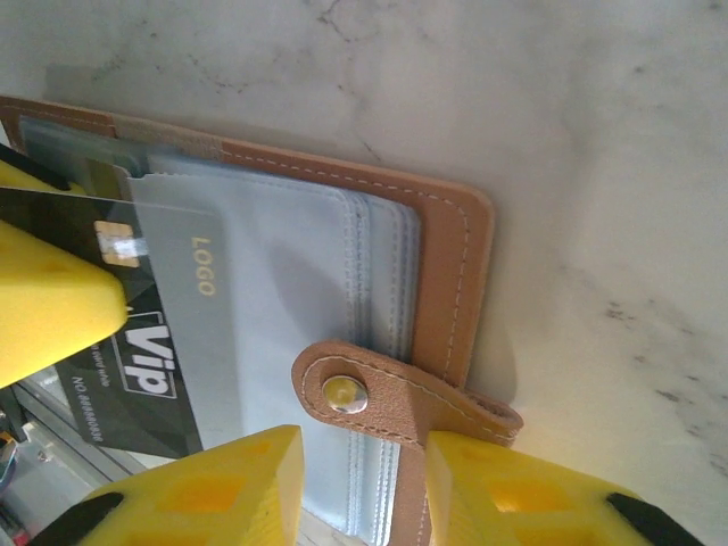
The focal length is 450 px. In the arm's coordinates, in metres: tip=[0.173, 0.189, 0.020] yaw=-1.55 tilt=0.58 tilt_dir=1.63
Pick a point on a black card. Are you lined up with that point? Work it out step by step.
Black card: at (137, 353)
Where the gripper would land: (371, 443)
Gap right in the image ≈ -0.067 m
Gap up in the image ≈ 0.003 m
Image right, in the arm's axes = (cos(yaw), sin(yaw)) = (cos(-1.55), sin(-1.55)) = (0.021, -1.000)
Image up, in the arm's axes = (-sin(yaw), cos(yaw)) = (1.000, 0.021)
Move = gap right * image right + gap up * image up = -0.067 * (0.021, -1.000) + 0.003 * (1.000, 0.021) = (0.002, 0.067) m
New position = tip + move = (0.173, 0.189) + (0.002, 0.067) = (0.175, 0.256) m
Distance to move = sqrt(0.002^2 + 0.067^2) = 0.067 m
Lined up (within 0.02 m)? 0.067 >= 0.02, so no
